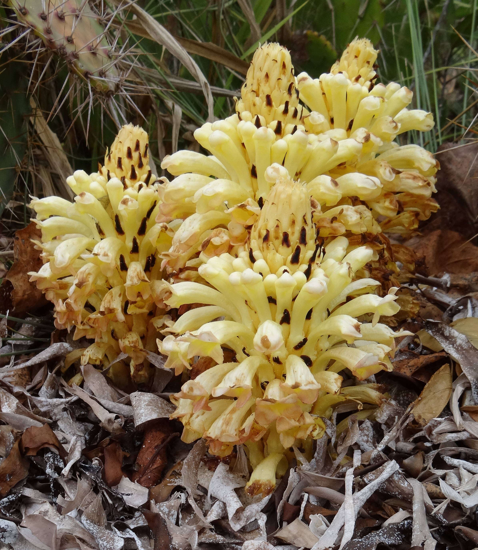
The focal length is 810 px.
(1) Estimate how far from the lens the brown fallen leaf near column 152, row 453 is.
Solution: 43.4cm
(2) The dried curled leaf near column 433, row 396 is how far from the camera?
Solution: 44.3cm
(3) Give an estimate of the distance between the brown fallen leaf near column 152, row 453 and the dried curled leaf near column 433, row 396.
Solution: 15.5cm
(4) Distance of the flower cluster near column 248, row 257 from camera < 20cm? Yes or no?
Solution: No
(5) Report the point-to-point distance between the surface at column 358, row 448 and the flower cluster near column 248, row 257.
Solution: 11.7cm
